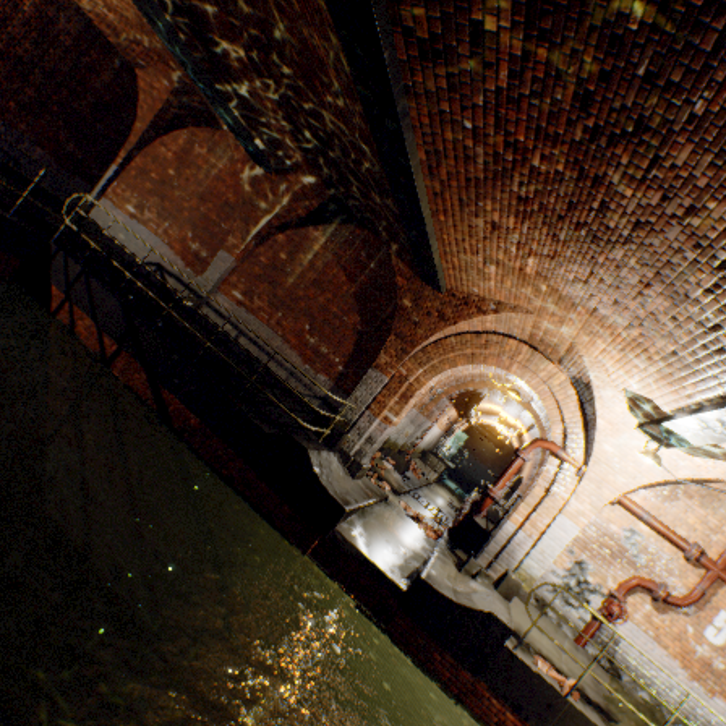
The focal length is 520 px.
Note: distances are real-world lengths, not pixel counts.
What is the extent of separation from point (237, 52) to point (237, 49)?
0.10 meters

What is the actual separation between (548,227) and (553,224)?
14 cm

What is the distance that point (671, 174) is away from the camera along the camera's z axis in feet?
13.5

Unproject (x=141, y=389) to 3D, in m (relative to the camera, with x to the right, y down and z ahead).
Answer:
(-4.54, 0.56, 10.66)

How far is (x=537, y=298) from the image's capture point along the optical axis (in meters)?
8.58

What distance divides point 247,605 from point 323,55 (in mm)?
8750

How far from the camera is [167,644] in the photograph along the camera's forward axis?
9.51 m

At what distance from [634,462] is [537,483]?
1914 mm

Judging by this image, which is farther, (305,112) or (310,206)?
(310,206)

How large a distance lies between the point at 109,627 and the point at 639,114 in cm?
1096

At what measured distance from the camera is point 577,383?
34.7 ft

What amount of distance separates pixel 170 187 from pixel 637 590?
14610 mm

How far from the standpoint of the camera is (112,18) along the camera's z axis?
11.5 m

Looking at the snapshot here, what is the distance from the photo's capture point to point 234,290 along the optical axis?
1318 cm

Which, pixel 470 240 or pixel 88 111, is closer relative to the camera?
pixel 470 240

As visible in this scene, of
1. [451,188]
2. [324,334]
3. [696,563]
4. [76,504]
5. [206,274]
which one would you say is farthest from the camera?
[206,274]

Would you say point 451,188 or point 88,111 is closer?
point 451,188

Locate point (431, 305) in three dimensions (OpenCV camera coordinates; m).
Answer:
(1.47, -1.21, 11.10)

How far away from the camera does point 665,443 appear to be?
8842 millimetres

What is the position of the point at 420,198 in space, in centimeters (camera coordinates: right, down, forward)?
(76, -217, 696)

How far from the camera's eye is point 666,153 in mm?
3973

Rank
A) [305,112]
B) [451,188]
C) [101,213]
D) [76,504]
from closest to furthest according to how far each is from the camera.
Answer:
[451,188], [305,112], [76,504], [101,213]

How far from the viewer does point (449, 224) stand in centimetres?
761
